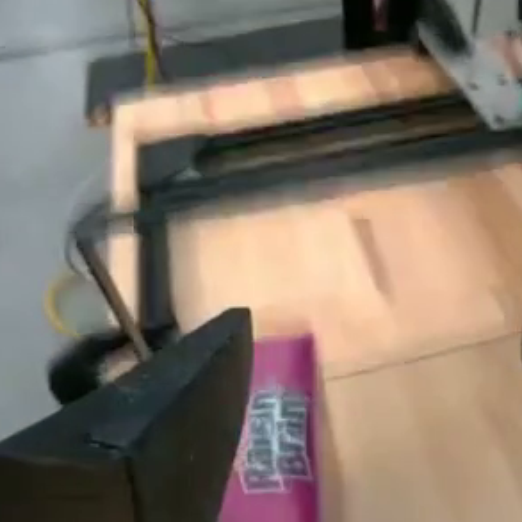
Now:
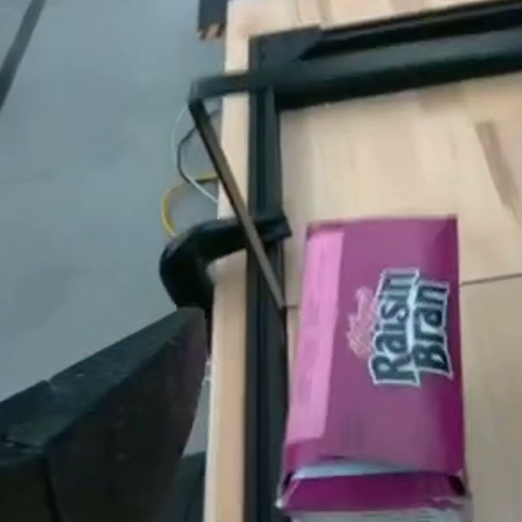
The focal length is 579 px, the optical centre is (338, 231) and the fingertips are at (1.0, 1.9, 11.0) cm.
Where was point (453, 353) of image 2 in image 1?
[313, 456]
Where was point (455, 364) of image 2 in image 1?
[314, 467]
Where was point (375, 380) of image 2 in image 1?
[245, 490]
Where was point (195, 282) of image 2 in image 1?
[83, 386]
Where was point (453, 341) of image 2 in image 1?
[314, 443]
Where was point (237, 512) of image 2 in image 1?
out of view
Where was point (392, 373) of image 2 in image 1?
[260, 482]
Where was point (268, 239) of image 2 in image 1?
[156, 345]
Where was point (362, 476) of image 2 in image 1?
out of view
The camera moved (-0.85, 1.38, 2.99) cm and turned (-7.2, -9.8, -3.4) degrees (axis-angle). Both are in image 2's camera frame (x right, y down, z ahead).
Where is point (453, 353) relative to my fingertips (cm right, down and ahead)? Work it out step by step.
In image 1: (313, 456)
Lens distortion: small
Corrected for the turn = (313, 456) rotated by (7.2, 9.8, 3.4) degrees = (401, 378)
Shift in x = 401 − 453 = -52 px
Pixels from centre = 401 − 338 = 63 px
Depth = (focal length × move right − pixels from centre × move ahead) / shift = (579 × (-0.85) − 63 × 2.99) / (-52) = (-492.15 − 188.37) / (-52) = -680.52 / (-52) = 13.1 cm
Right of the camera = (x − centre x) × depth / focal length = (453 − 338) × 13.1 / 579 = 2.6 cm
Down from the camera = (y − centre y) × depth / focal length = (353 − 231) × 13.1 / 579 = 2.8 cm
Offset = (right, down, depth) − fingertips = (2.6, 2.8, 13.1) − (1.0, 1.9, 11.0) = (1.6, 0.9, 2.1) cm
Would the fingertips close on that exact spot? no
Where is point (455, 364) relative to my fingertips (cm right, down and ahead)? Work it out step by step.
In image 1: (314, 467)
Lens distortion: small
Corrected for the turn = (314, 467) rotated by (7.2, 9.8, 3.4) degrees = (401, 388)
Shift in x = 401 − 455 = -54 px
Pixels from centre = 401 − 338 = 63 px
Depth = (focal length × move right − pixels from centre × move ahead) / shift = (579 × (-0.85) − 63 × 2.99) / (-54) = (-492.15 − 188.37) / (-54) = -680.52 / (-54) = 12.6 cm
Right of the camera = (x − centre x) × depth / focal length = (455 − 338) × 12.6 / 579 = 2.5 cm
Down from the camera = (y − centre y) × depth / focal length = (364 − 231) × 12.6 / 579 = 2.9 cm
Offset = (right, down, depth) − fingertips = (2.5, 2.9, 12.6) − (1.0, 1.9, 11.0) = (1.5, 1.0, 1.6) cm
Would the fingertips close on that exact spot? maybe
